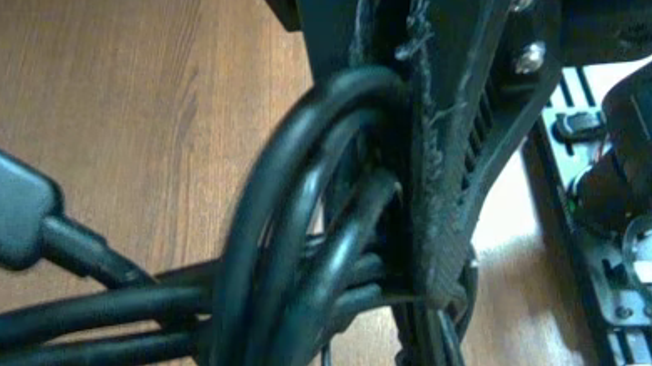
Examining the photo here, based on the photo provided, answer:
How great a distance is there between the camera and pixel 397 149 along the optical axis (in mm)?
101

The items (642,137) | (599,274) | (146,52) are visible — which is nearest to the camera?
(642,137)

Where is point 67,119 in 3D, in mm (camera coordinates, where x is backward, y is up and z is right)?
(-509, 63, -254)

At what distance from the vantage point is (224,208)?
18.66 inches

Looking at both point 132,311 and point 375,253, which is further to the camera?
point 375,253

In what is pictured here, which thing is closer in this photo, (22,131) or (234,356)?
(234,356)

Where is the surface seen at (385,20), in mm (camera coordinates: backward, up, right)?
(-114, 32, 11)

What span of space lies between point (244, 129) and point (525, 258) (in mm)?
273

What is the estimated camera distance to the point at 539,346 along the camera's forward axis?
439 millimetres

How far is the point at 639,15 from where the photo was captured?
0.137 meters

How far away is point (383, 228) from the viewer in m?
0.102

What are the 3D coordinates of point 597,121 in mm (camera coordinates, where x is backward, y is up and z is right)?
(-514, 53, 235)

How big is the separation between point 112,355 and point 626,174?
0.418m

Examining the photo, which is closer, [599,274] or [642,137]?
[642,137]

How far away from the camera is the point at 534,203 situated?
50.6 cm

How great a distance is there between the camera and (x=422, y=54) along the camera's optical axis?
10.5 cm

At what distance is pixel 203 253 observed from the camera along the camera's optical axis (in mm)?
450

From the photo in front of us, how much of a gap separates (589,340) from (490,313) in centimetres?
7.6

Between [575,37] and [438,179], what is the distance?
0.069 metres

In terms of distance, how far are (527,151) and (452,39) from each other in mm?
458

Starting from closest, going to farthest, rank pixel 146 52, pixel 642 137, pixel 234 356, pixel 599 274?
pixel 234 356
pixel 642 137
pixel 599 274
pixel 146 52

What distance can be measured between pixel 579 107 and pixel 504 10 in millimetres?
462

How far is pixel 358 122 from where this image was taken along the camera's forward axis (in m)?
0.093
